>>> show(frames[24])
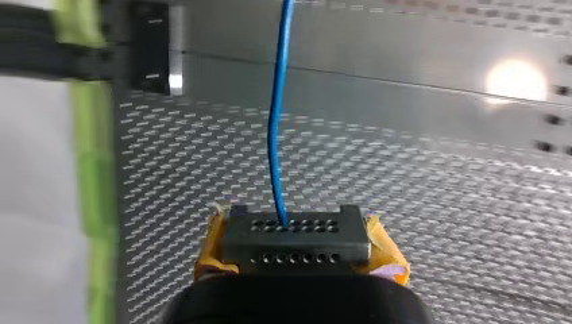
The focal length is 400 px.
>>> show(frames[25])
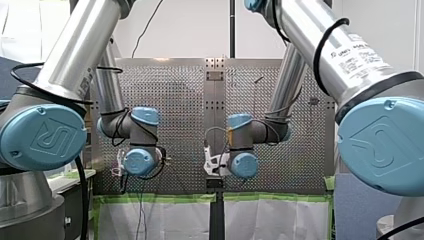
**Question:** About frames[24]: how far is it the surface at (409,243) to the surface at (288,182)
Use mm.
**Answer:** 166 mm

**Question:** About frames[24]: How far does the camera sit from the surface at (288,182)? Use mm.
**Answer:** 496 mm

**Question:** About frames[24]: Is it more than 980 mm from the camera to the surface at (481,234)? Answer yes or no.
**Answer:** no

